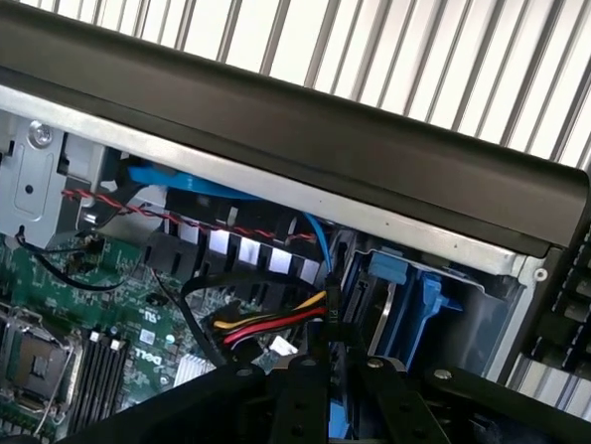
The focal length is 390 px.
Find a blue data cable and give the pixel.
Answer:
[321, 234]

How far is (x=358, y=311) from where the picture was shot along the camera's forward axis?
0.594 ft

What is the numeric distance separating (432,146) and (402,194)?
0.022 metres

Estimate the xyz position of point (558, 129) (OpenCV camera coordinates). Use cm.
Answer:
(20.6, -7.2, 29.9)

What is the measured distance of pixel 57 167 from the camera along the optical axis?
0.846ft

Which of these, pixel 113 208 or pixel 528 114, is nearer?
pixel 113 208

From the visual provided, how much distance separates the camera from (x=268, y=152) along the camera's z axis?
0.160 meters

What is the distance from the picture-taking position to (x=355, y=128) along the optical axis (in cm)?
15.4

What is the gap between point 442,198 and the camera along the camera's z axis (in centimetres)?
15.0

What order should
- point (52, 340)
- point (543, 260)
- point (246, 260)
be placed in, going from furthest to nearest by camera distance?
point (52, 340) → point (246, 260) → point (543, 260)

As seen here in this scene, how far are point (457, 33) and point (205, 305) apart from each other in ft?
1.010

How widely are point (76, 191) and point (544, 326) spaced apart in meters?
0.328

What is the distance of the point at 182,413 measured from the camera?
0.277 ft

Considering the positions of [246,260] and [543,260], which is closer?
[543,260]

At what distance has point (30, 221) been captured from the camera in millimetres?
265

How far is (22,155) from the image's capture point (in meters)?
0.262

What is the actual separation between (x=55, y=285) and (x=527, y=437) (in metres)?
0.395

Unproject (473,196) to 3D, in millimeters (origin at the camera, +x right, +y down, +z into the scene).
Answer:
(68, -10, 149)
